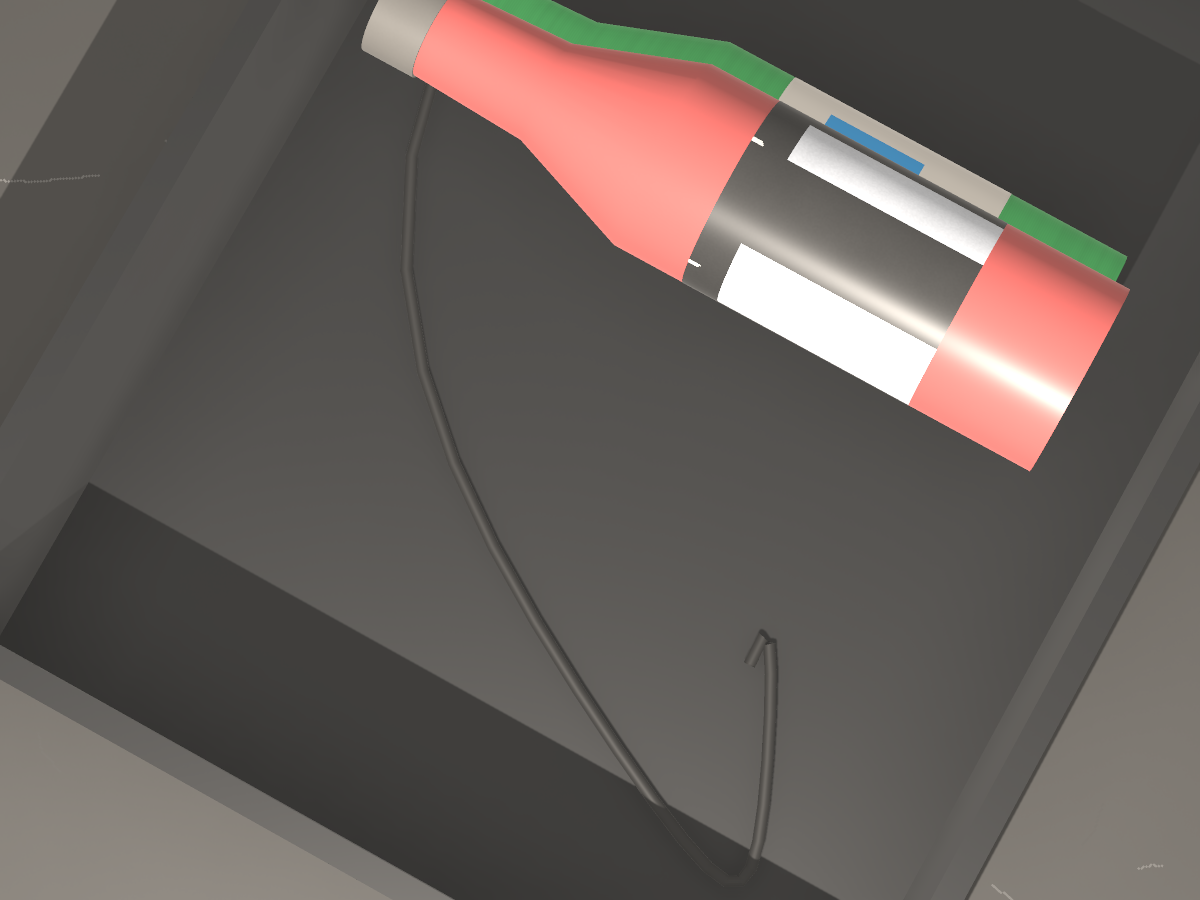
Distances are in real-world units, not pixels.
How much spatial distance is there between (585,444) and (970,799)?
6.72 inches

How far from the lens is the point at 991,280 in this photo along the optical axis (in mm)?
1081

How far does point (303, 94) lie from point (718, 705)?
230mm

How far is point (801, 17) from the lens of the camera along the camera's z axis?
121.1 cm

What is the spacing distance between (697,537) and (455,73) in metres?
0.173

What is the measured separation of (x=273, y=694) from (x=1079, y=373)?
277 millimetres

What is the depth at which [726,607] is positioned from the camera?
46.65 inches

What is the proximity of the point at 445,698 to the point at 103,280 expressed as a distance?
0.608 ft

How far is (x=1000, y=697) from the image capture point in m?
1.181

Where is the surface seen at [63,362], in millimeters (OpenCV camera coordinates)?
(-151, -25, 1078)

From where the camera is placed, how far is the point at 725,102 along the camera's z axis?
109.4 cm

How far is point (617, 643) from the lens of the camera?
46.59 inches

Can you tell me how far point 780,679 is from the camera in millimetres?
1182

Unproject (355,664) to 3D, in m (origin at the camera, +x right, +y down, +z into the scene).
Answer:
(-0.076, 0.066, 1.183)

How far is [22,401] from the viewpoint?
1.076m

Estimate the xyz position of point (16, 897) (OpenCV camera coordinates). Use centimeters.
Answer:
(-18.0, 13.8, 117.6)

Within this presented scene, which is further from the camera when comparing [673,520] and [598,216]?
[673,520]

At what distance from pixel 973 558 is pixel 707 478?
0.283 feet

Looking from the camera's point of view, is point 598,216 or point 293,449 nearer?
point 598,216

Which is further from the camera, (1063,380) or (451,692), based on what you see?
(451,692)

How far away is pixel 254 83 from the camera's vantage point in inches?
43.93
